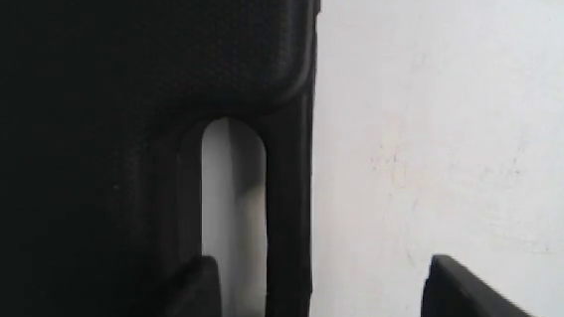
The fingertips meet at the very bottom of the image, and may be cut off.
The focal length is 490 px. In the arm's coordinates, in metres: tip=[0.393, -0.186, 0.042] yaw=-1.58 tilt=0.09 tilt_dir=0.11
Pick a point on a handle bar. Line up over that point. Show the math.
Handle bar: pixel (285, 224)
Where the gripper would land: (322, 213)
Gap right in the picture ~ -0.010 m
Gap up in the picture ~ 0.014 m, after correcting for the viewing angle (in raw pixels, the point is below the landing spot)
Picture right, in the arm's axes = (cos(yaw), sin(yaw)) = (cos(-1.58), sin(-1.58)) = (-0.009, -1.000)
Picture up, in the arm's axes = (-sin(yaw), cos(yaw)) = (1.000, -0.009)
Move = gap right * picture right + gap up * picture up = -0.010 * (-0.009, -1.000) + 0.014 * (1.000, -0.009) = (0.014, 0.010) m
Goal = tip + move = (0.393, -0.186) + (0.014, 0.010) = (0.407, -0.176) m
Distance to move = sqrt(0.014**2 + 0.010**2) = 0.017 m
Lined up to begin with (within 0.02 m)? 0.017 < 0.02, so yes
